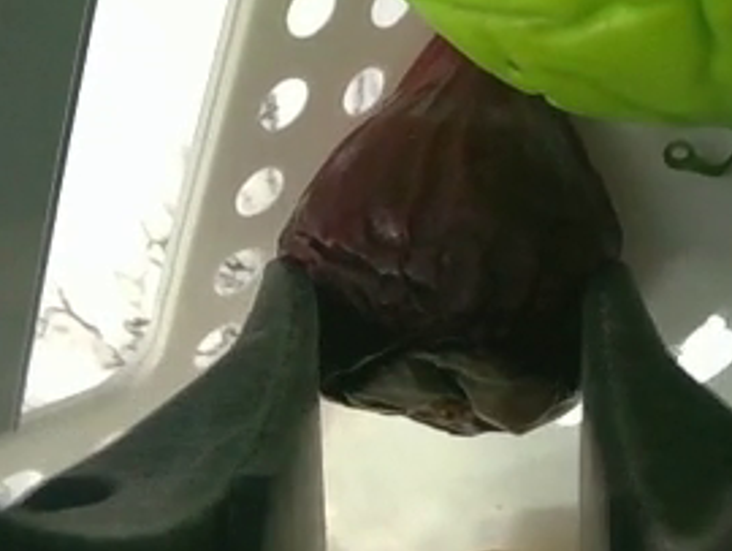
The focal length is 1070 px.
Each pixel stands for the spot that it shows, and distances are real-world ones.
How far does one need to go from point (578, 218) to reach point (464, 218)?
0.016 meters

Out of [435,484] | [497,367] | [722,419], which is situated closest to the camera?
[722,419]

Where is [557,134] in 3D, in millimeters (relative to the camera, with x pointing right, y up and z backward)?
(25, 18, -137)

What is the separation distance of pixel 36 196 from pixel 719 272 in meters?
0.090

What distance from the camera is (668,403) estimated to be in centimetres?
9.3

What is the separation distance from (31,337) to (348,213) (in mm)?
43

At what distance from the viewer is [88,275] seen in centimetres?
26.5

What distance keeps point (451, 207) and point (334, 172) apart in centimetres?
1.7

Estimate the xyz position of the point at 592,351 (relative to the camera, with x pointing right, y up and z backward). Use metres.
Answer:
(0.024, -0.008, -0.113)

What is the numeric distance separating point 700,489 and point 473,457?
0.127m

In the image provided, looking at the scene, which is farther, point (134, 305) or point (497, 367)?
point (134, 305)

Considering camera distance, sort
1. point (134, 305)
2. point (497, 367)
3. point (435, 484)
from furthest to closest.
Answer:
point (134, 305) → point (435, 484) → point (497, 367)

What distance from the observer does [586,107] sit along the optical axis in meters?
0.109

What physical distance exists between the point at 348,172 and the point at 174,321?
42 millimetres

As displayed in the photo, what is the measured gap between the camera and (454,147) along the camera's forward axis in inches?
5.15

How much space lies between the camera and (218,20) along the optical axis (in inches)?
8.32

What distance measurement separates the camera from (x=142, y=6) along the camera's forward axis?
0.740ft

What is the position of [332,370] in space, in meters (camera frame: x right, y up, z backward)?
(-0.004, -0.011, -0.134)

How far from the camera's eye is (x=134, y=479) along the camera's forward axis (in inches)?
3.22

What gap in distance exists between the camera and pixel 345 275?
0.132 m

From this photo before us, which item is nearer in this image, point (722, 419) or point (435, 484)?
point (722, 419)

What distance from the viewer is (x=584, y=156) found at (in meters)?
0.141

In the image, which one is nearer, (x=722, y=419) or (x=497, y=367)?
(x=722, y=419)
